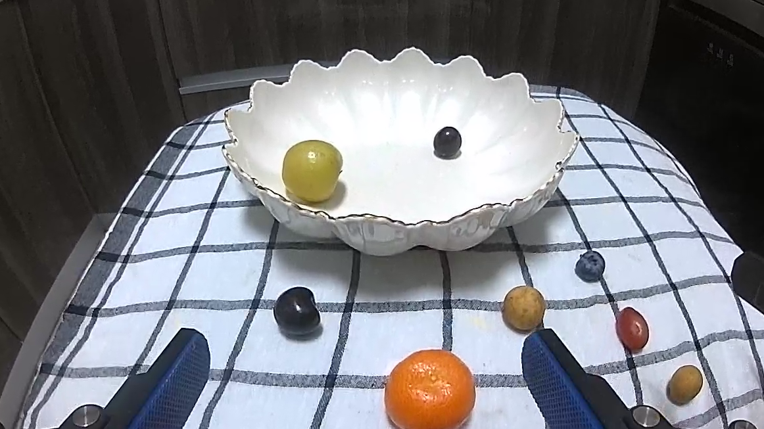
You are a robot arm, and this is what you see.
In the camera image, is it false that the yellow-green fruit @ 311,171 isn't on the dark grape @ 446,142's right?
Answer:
no
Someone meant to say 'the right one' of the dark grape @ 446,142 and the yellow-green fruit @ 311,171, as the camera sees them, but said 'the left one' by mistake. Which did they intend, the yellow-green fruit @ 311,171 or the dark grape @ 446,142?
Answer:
the dark grape
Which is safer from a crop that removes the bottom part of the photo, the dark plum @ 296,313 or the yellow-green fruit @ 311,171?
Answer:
the yellow-green fruit
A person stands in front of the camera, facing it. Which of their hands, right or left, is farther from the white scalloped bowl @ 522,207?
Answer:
right
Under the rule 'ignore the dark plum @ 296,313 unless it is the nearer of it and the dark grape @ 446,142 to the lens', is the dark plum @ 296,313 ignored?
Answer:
no
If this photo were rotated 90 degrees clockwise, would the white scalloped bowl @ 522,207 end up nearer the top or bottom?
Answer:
bottom
